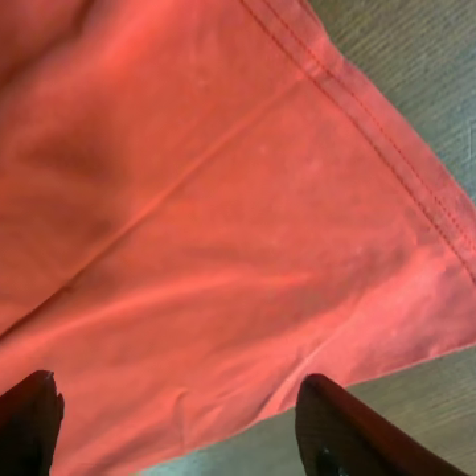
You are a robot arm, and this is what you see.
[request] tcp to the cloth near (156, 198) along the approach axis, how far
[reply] about 4.1 inches
